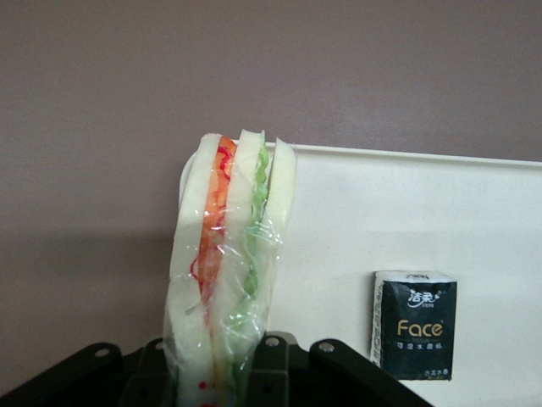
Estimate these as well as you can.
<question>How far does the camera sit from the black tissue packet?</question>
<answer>24.8 centimeters</answer>
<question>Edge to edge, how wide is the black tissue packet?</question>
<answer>6.0 centimeters</answer>
